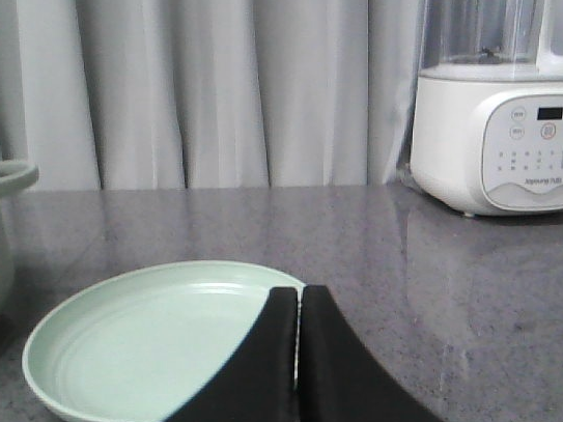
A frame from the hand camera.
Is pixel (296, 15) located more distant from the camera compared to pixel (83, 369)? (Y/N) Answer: Y
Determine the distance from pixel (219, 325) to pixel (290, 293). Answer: ~28.9 centimetres
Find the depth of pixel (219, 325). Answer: ~38.8 centimetres
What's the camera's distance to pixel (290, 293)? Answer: ~11.1 centimetres
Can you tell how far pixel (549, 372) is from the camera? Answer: ~33.9 centimetres
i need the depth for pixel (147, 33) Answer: ~71.3 centimetres
